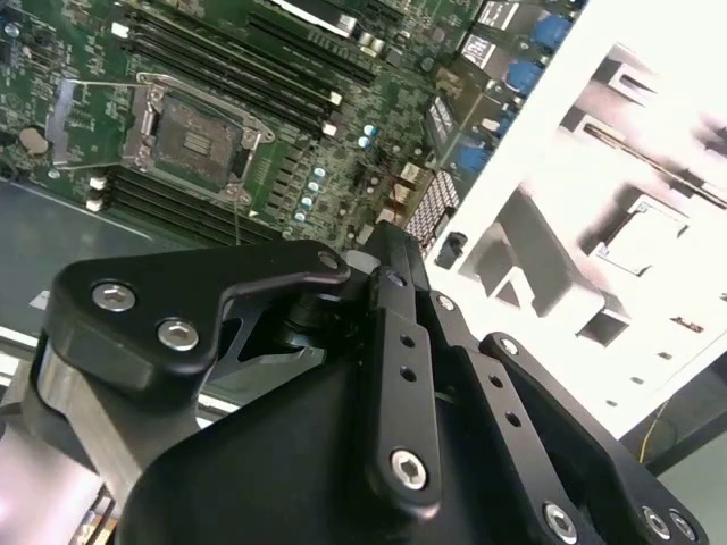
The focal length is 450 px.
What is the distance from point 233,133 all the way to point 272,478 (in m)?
0.310

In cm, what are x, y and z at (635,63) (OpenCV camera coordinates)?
(18.9, -14.3, 30.6)

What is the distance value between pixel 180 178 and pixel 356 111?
148 millimetres

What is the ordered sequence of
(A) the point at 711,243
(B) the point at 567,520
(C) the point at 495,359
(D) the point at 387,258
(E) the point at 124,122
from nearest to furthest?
(B) the point at 567,520, (C) the point at 495,359, (D) the point at 387,258, (E) the point at 124,122, (A) the point at 711,243

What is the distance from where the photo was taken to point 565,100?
170 millimetres

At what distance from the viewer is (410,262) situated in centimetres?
14.4

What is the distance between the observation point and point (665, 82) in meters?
0.315

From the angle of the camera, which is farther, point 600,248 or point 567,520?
point 600,248

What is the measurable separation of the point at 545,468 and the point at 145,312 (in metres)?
0.071

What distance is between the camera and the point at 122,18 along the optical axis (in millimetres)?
282

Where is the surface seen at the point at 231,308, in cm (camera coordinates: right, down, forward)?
(-2.6, 0.7, 8.8)

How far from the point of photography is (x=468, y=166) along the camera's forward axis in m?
0.215

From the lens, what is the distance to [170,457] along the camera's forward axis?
2.26 inches

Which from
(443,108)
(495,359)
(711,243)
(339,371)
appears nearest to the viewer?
(339,371)

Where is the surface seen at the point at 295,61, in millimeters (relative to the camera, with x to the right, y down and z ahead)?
(-45, -142, 305)

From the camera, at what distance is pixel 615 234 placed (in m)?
0.365

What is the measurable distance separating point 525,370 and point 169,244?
341 mm

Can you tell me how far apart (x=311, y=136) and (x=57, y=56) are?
18.3cm

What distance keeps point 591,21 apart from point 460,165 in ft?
0.266

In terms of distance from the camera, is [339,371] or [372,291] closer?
[339,371]

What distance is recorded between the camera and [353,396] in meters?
0.082

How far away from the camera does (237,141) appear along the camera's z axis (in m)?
0.333
